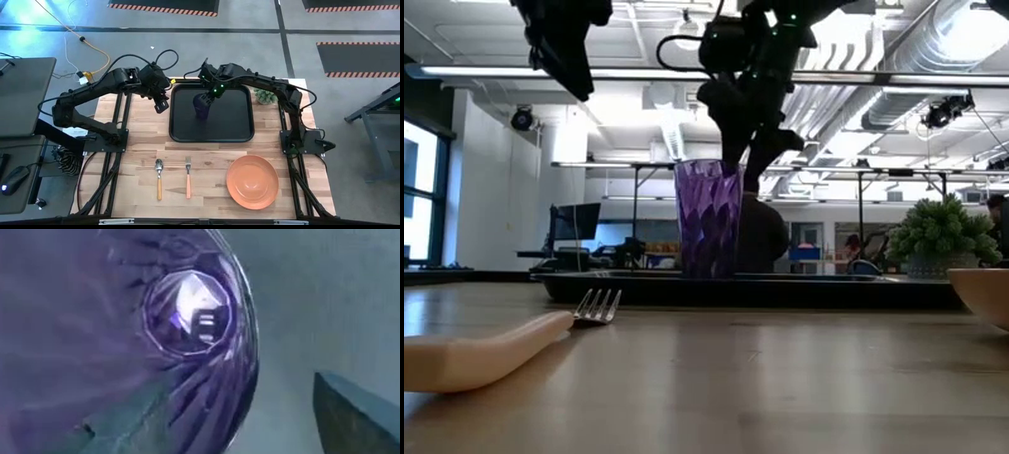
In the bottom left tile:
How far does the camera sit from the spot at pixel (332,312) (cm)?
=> It's about 24.7 centimeters away.
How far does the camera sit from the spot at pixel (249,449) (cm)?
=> It's about 26.6 centimeters away.
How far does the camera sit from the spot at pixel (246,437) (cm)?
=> It's about 26.5 centimeters away.
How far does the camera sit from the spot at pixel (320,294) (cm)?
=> It's about 24.6 centimeters away.
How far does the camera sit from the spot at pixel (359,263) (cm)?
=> It's about 24.0 centimeters away.
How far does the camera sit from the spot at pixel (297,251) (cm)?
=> It's about 24.5 centimeters away.
